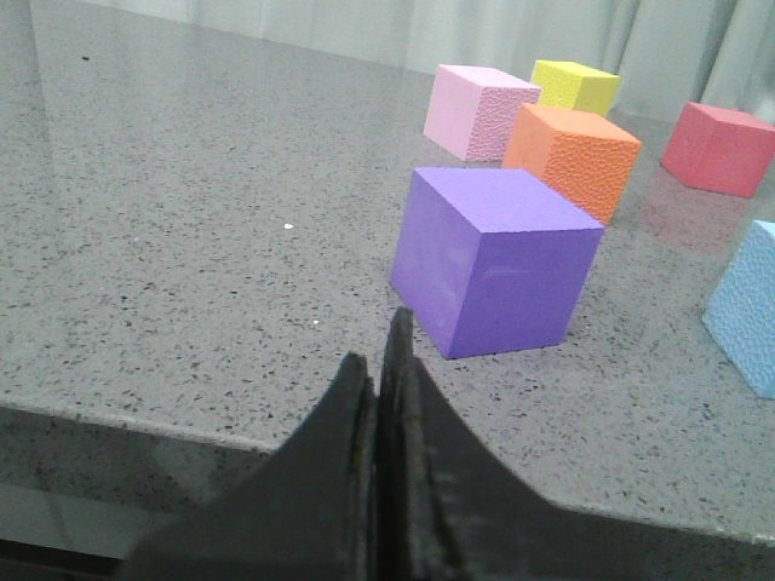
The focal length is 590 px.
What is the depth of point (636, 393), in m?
0.245
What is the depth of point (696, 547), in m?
0.191
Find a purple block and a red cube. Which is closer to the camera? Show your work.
Purple block: at (497, 251), depth: about 22.1 cm
Red cube: at (719, 150), depth: about 50.0 cm
Compare the depths: 22.1 < 50.0
Closer to the camera: purple block
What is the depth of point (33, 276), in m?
0.241
